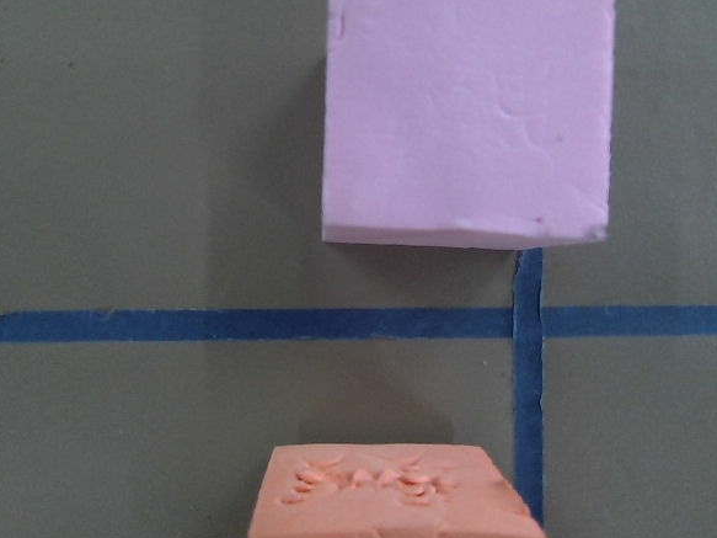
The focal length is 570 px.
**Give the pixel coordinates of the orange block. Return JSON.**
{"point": [392, 511]}

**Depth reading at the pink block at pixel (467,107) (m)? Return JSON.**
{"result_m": 0.122}

